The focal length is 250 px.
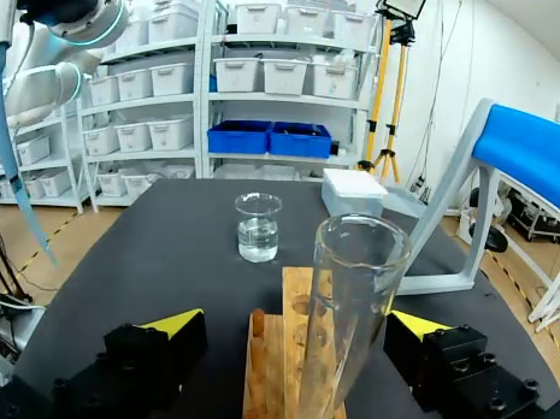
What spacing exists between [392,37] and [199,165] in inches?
69.90

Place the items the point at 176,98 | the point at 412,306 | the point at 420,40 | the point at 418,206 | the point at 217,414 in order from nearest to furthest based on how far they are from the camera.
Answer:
the point at 217,414 → the point at 412,306 → the point at 418,206 → the point at 176,98 → the point at 420,40

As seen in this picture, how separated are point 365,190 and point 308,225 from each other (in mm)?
126

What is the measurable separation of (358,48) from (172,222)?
5.264ft

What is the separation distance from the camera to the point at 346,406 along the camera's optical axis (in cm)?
17.3

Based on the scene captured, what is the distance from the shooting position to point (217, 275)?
0.333 meters

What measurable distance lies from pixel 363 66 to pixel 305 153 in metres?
0.925

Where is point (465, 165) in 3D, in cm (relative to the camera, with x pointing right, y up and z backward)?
(19.8, 5.1, -21.8)

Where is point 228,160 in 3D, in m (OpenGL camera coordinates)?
(-0.463, 0.436, -2.212)

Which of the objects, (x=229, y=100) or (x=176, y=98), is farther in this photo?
(x=229, y=100)

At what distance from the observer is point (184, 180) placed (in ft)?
2.099

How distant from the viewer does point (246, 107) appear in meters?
2.116

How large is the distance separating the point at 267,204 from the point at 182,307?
0.182 meters

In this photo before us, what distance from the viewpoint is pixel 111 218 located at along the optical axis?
1899 millimetres

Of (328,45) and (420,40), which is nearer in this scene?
(328,45)

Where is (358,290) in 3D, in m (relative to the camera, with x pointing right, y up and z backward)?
(0.021, -0.021, -0.063)

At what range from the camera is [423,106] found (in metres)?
2.023

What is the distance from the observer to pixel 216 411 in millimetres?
167

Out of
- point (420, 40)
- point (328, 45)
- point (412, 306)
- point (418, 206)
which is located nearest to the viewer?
point (412, 306)

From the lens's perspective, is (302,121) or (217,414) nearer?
(217,414)

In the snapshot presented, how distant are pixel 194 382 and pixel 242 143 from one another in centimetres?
162.0

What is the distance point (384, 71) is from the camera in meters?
1.357

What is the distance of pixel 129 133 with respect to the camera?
1.688m
